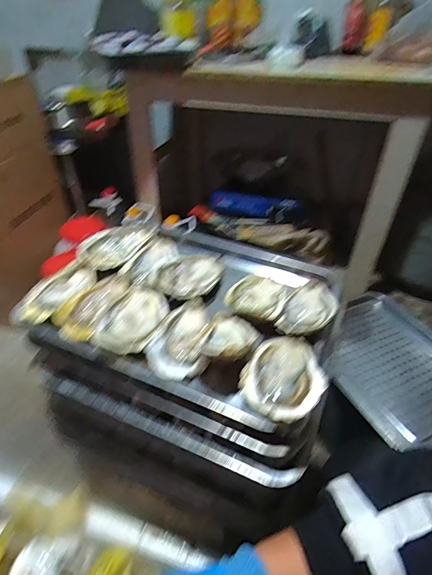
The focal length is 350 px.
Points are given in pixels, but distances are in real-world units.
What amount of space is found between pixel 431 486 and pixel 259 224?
0.948 m

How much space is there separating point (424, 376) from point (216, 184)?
1352mm

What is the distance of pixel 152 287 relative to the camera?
0.496 m

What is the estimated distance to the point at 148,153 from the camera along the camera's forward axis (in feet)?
4.116

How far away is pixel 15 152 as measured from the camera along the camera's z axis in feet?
3.404

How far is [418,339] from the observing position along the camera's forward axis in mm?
824

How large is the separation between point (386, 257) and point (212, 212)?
73.5cm

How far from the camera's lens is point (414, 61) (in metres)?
1.055

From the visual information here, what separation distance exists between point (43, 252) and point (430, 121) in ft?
4.062

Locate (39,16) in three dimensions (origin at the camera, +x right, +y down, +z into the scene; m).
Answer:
(-0.770, -1.186, 1.547)

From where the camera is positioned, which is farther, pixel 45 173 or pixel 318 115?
pixel 45 173

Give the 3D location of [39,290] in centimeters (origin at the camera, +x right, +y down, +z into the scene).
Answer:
(-24.7, 0.4, 49.7)

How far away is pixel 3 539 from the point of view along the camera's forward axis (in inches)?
20.05

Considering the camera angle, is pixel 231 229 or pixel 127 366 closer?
pixel 127 366

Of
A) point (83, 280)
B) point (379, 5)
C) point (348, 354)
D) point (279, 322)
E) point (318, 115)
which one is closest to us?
point (279, 322)

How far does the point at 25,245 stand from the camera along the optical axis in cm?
116.5

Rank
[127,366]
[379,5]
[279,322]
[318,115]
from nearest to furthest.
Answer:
1. [127,366]
2. [279,322]
3. [318,115]
4. [379,5]

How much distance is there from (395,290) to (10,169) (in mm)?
1496

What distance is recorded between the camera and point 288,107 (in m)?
0.975

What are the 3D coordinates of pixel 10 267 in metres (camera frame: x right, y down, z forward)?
(-0.673, -0.066, 1.157)

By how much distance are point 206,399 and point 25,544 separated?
42.9cm

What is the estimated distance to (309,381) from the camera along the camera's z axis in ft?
1.214
